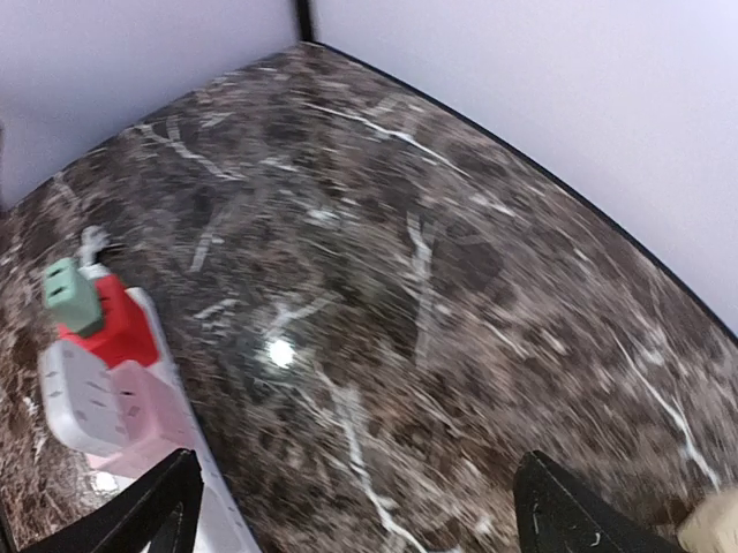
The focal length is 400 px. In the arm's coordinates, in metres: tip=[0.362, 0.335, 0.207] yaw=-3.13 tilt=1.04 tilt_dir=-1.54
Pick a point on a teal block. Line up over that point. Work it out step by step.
Teal block: pixel (70, 294)
Spot straight below the gripper: (369, 501)
Gap right in the picture ≈ -0.188 m
Gap up in the picture ≈ 0.099 m
Picture right, in the arm's axes = (cos(yaw), sin(yaw)) = (cos(-3.13), sin(-3.13)) = (-1.000, -0.012)
Picture up, in the arm's axes = (-sin(yaw), cos(yaw)) = (0.012, -1.000)
Move = gap right × picture right + gap up × picture up = -0.188 × (-1.000, -0.012) + 0.099 × (0.012, -1.000) = (0.189, -0.097) m
New position = tip + move = (0.362, 0.335) + (0.189, -0.097) = (0.551, 0.238) m
Length of the move = √(0.189² + (-0.097)²) = 0.212 m
Lined up before moving (within 0.02 m)? 0.212 ≥ 0.02, so no
